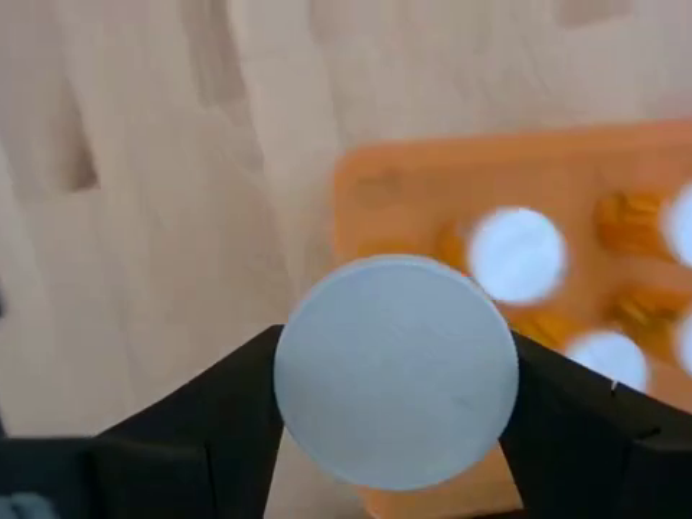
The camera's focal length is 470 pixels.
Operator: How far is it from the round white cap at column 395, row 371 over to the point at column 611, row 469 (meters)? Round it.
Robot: 0.04 m
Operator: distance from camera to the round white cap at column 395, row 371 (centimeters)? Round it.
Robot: 9 cm
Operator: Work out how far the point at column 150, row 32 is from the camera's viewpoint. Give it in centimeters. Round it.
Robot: 25 cm
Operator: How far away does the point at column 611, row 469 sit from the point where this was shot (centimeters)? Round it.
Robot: 6 cm
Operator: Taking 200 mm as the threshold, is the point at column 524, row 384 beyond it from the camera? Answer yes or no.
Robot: no
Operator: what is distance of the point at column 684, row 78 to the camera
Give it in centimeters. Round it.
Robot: 29 cm
